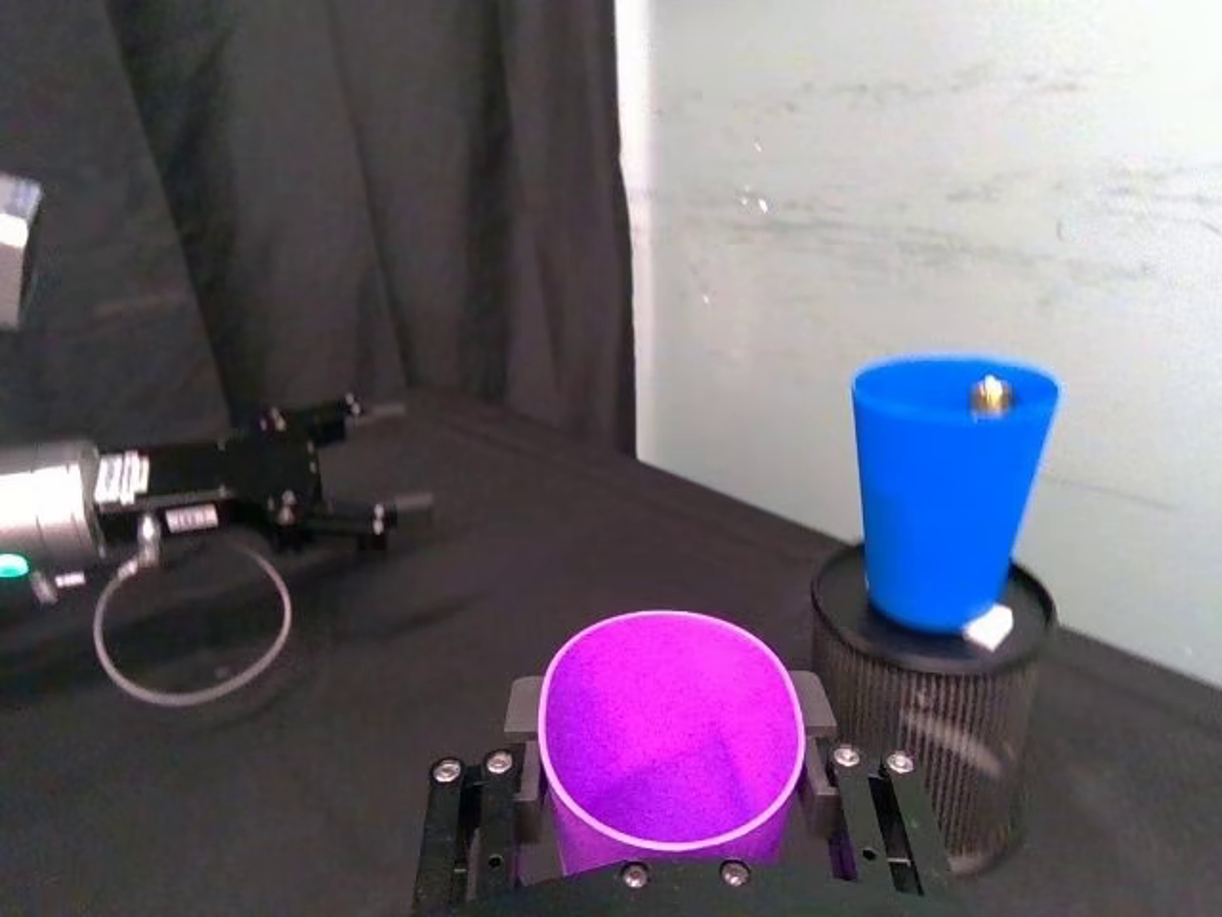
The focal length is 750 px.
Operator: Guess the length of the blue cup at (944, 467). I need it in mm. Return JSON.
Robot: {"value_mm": 96}
